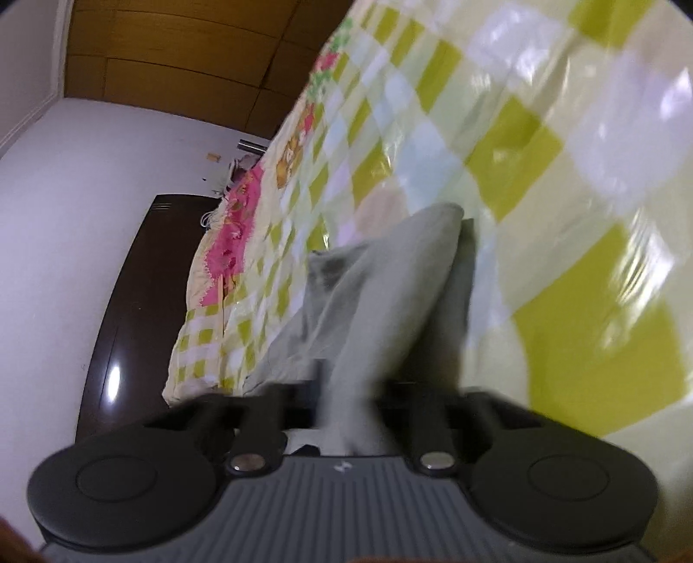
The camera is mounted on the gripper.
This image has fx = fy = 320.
closer to viewer the spot at (154, 291) vs the spot at (165, 155) = the spot at (154, 291)
measured depth of the spot at (189, 82) = 1.88 meters
the spot at (225, 222) camera range = 1.22 meters
depth to the spot at (431, 303) = 0.12 meters
lens-to-spot at (65, 250) distance = 1.27 meters
